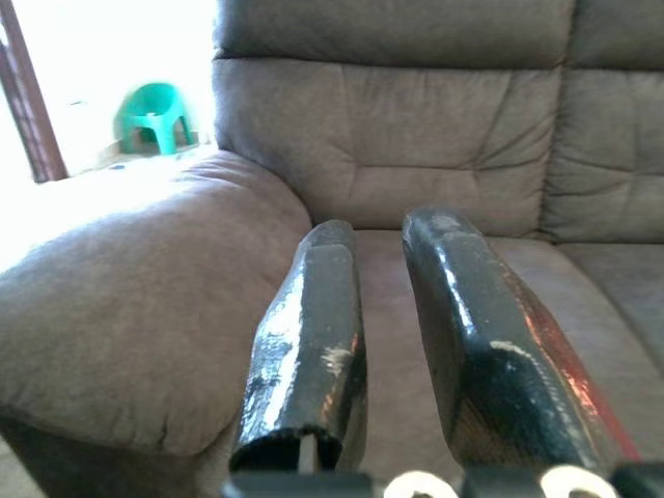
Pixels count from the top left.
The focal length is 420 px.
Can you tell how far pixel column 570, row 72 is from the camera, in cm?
I'd estimate 80.0 cm.
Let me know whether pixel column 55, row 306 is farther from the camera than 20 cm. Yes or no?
Yes
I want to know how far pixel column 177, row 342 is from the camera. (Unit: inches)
The depth is 15.2 in.
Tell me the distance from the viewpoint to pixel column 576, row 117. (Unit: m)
I'd say 0.799 m.
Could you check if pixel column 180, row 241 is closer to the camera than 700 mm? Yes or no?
Yes
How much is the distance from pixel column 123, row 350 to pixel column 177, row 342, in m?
The distance is about 0.046 m.
